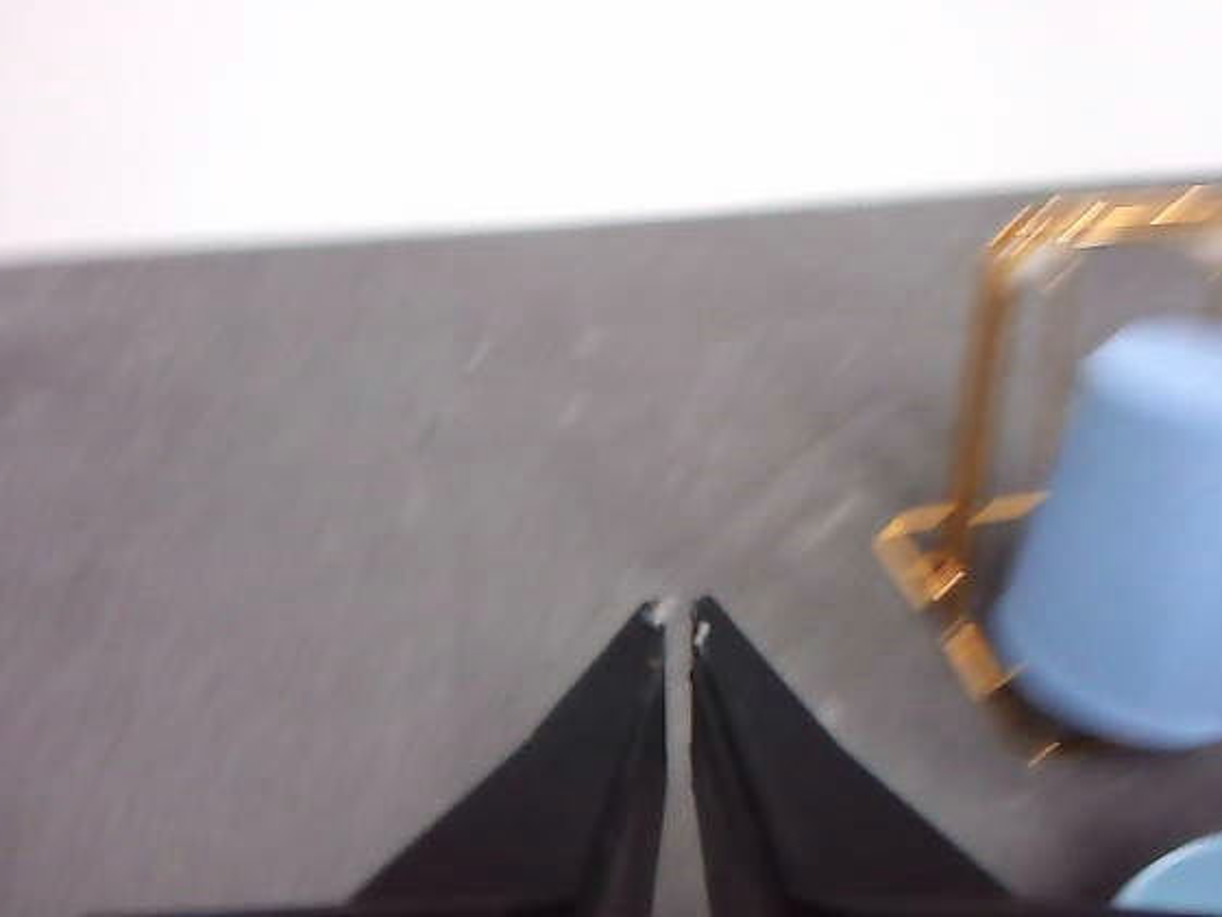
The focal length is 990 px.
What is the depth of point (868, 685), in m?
0.372
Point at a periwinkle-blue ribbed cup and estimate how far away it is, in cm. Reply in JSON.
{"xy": [1138, 617], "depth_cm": 28.4}
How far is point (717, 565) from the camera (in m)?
0.428
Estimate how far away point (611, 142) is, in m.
0.724
